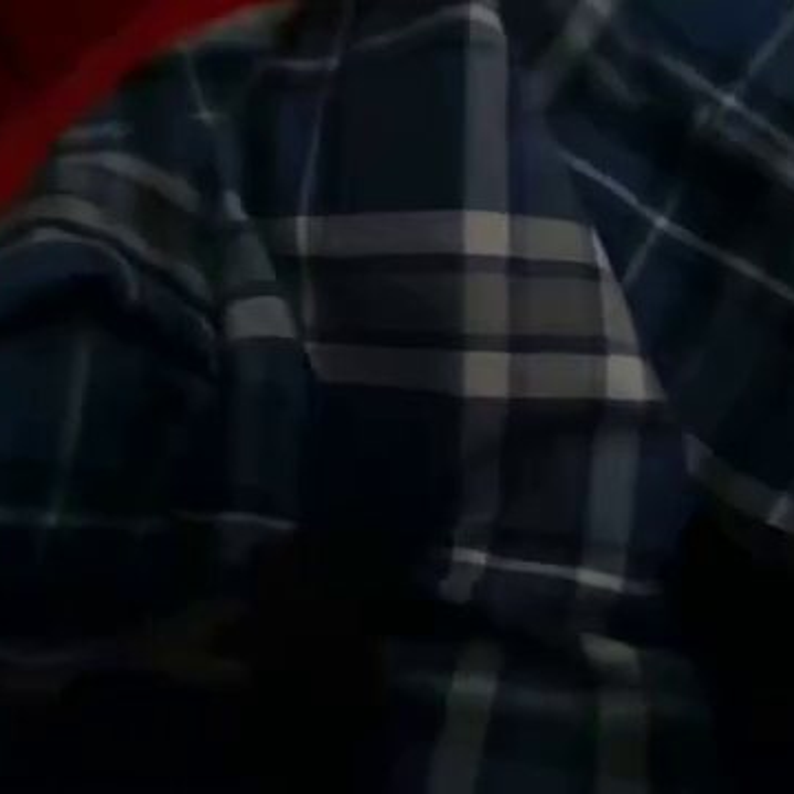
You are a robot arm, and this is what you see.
Question: lateral/vertical alignment correction for the plaid shirt at column 473, row 279
Answer: 1 cm left, then 4 cm up

